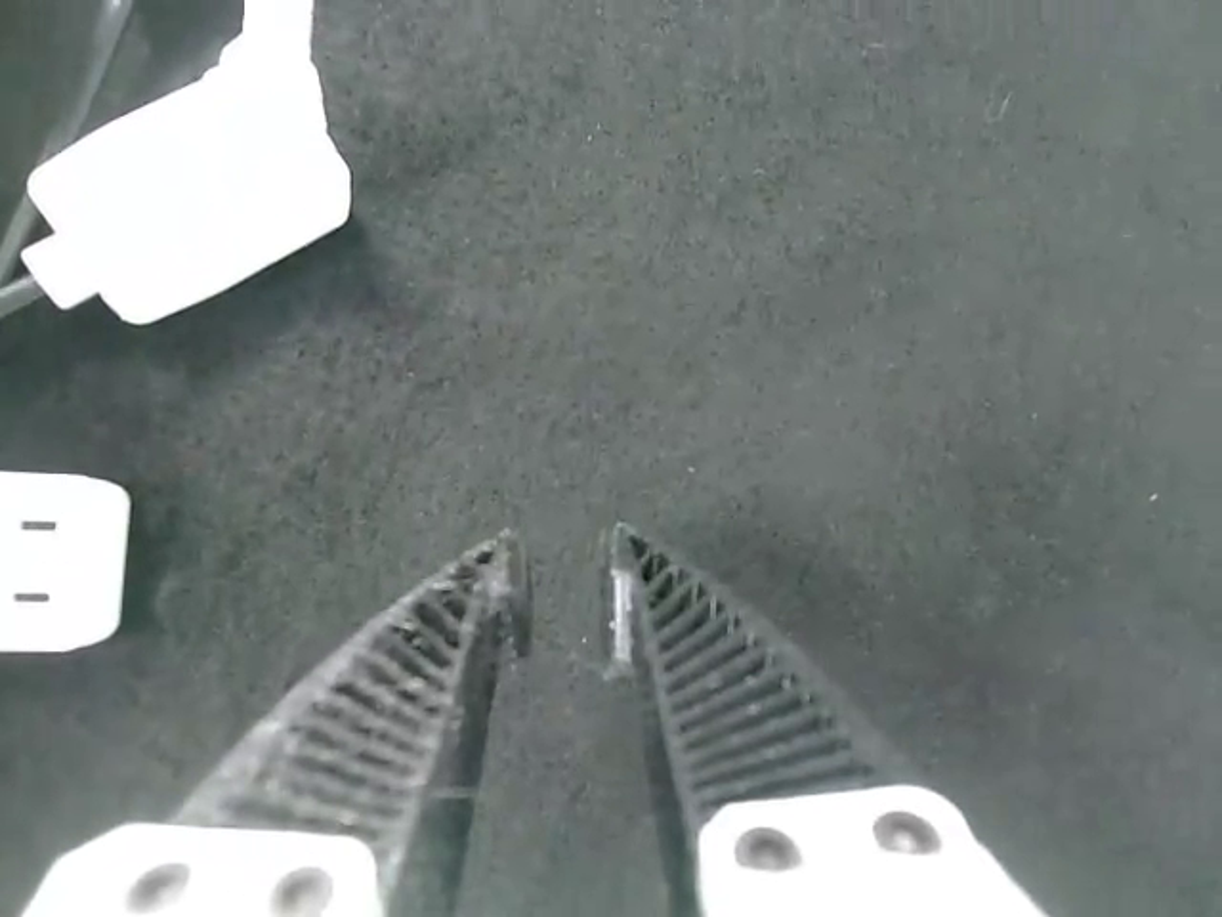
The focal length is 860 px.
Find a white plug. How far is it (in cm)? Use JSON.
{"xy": [65, 524], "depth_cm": 15.2}
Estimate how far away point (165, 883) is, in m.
0.072
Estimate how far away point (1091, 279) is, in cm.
20.7
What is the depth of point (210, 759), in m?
0.163
